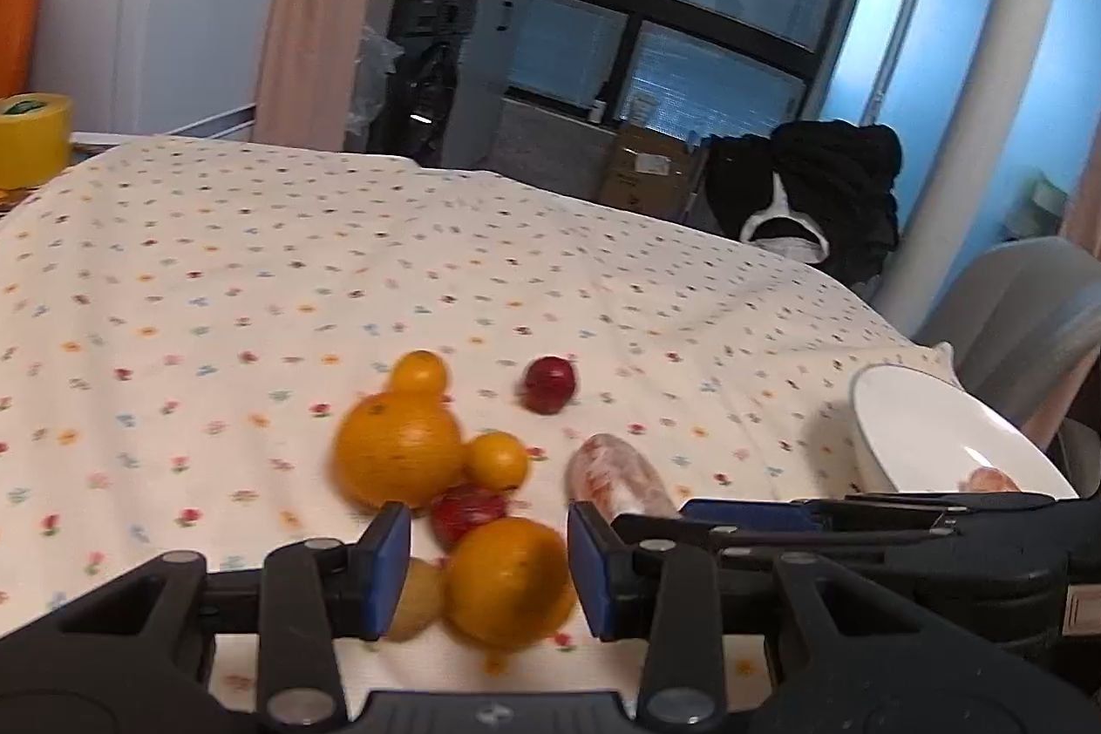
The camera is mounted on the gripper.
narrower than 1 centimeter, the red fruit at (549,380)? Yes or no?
no
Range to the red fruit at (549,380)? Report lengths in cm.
Close to 28.1 centimeters.
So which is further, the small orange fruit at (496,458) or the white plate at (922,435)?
The white plate is further away.
